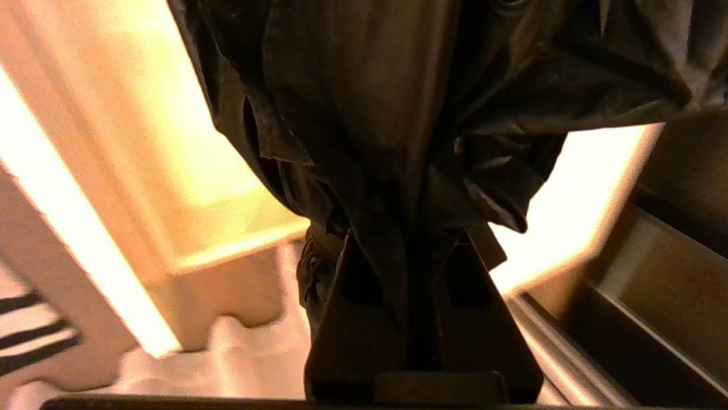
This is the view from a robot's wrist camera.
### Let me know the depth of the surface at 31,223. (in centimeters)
approx. 55.2 centimeters

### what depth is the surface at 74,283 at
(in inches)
approx. 24.0 inches

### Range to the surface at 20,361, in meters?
approx. 0.604 meters

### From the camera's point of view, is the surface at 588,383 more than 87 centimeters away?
no

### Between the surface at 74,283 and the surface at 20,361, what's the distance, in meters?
approx. 0.149 meters

